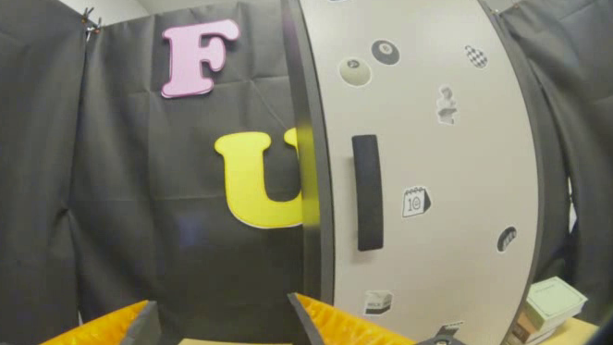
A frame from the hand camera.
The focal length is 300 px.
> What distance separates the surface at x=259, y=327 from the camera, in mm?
I'd estimate 810 mm.
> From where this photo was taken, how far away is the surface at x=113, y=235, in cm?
About 80.4 cm from the camera.
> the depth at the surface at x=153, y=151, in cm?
86.5 cm, roughly.
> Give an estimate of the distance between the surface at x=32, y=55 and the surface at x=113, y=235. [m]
0.794 m
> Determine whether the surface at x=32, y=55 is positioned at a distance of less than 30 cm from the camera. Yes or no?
no
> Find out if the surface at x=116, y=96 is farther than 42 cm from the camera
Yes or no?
yes
